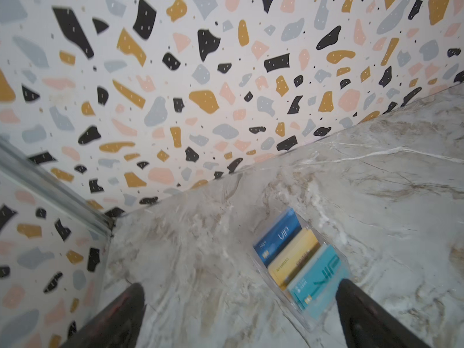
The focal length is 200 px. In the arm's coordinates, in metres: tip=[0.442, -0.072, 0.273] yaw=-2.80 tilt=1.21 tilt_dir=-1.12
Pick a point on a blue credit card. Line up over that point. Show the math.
Blue credit card: at (286, 227)
Where the gripper would land: (285, 346)
Error right in the picture ≈ 0.029 m
Error up in the picture ≈ 0.132 m
Picture right, in the arm's axes = (cos(yaw), sin(yaw)) = (cos(-2.80), sin(-2.80)) = (-0.942, -0.335)
Picture up, in the arm's axes = (-sin(yaw), cos(yaw)) = (0.335, -0.942)
Move = error right * picture right + error up * picture up = 0.029 * (-0.942, -0.335) + 0.132 * (0.335, -0.942) = (0.017, -0.134) m
Target = tip + move = (0.442, -0.072) + (0.017, -0.134) = (0.459, -0.206) m
Distance to move = sqrt(0.017^2 + (-0.134)^2) = 0.135 m
Already lined up (within 0.02 m)? 0.135 >= 0.02, so no
